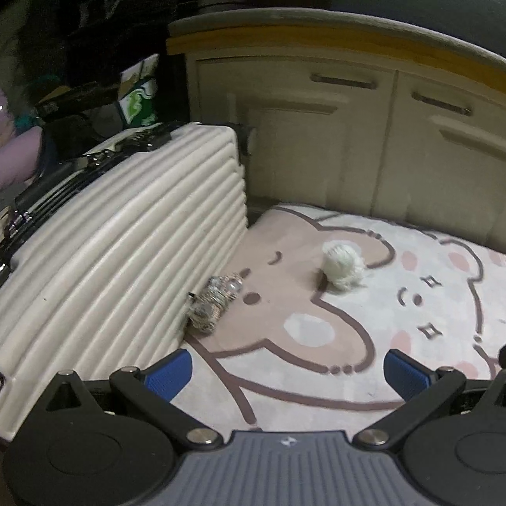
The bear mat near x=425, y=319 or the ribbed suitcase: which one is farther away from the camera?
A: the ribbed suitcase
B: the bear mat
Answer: B
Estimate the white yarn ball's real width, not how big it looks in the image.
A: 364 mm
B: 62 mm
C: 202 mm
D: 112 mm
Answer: B
